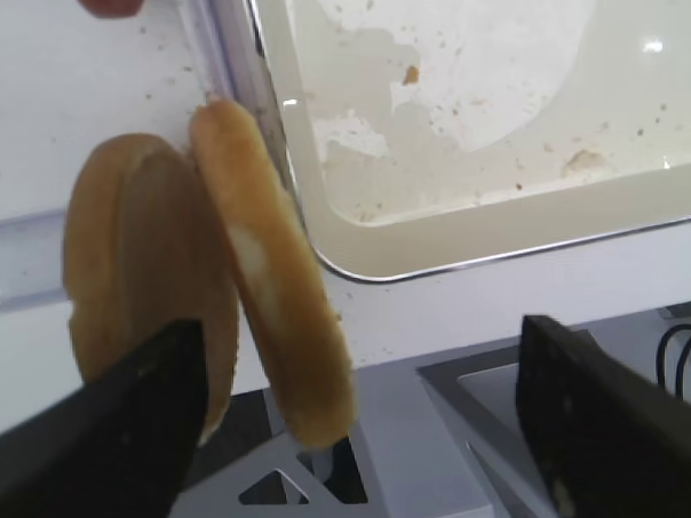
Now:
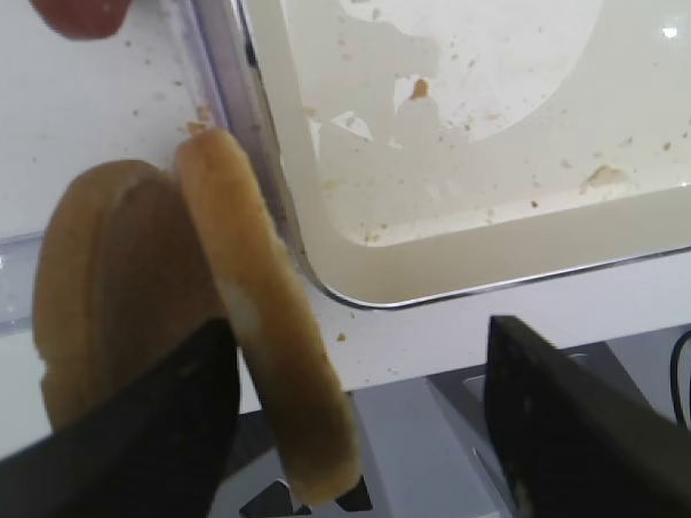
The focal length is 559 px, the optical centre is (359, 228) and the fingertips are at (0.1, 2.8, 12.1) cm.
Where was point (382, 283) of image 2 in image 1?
[378, 260]
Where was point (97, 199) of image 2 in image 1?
[119, 161]
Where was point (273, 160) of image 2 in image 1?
[277, 138]
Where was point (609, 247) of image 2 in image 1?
[589, 225]
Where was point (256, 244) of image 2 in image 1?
[264, 193]
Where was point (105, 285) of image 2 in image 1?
[127, 235]
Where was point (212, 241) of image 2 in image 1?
[223, 191]
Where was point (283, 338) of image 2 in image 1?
[287, 275]
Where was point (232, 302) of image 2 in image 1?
[241, 245]
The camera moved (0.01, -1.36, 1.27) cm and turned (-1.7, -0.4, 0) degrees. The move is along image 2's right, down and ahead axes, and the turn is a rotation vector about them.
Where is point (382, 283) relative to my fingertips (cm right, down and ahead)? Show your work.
Same point in image 1: (378, 260)
Lens distortion: small
Without the rotation = (378, 260) rotated by (1.7, 0.4, 0) degrees = (382, 243)
Disparity in y = 243 - 283 = -40 px
Pixels from centre = 243 - 228 = 15 px
Depth = (focal length · move down - pixels from centre · move ahead) / disparity = (559 · (-1.36) - 15 · 1.27) / (-40) = (-760.24 - 19.05) / (-40) = -779.29 / (-40) = 19.5 cm
Right of the camera = (x - centre x) · depth / focal length = (382 - 359) · 19.5 / 559 = 0.8 cm
Down from the camera = (y - centre y) · depth / focal length = (283 - 228) · 19.5 / 559 = 1.9 cm
Offset = (right, down, depth) - fingertips = (0.8, 1.9, 19.5) - (0.1, 2.8, 12.1) = (0.7, -0.9, 7.4) cm
Between the fingers? no
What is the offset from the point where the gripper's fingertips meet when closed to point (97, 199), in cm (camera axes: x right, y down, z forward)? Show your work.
Same point in image 1: (119, 161)
Lens distortion: small
Without the rotation = (119, 161) rotated by (1.7, 0.4, 0) degrees = (123, 144)
Disparity in y = 144 - 199 = -55 px
Pixels from centre = 144 - 228 = -84 px
Depth = (focal length · move down - pixels from centre · move ahead) / disparity = (559 · (-1.36) - (-84) · 1.27) / (-55) = (-760.24 - (-106.68)) / (-55) = -653.56 / (-55) = 11.9 cm
Right of the camera = (x - centre x) · depth / focal length = (97 - 359) · 11.9 / 559 = -5.6 cm
Down from the camera = (y - centre y) · depth / focal length = (199 - 228) · 11.9 / 559 = -0.6 cm
Offset = (right, down, depth) - fingertips = (-5.6, -0.6, 11.9) - (0.1, 2.8, 12.1) = (-5.7, -3.4, -0.2) cm
Between the fingers? no
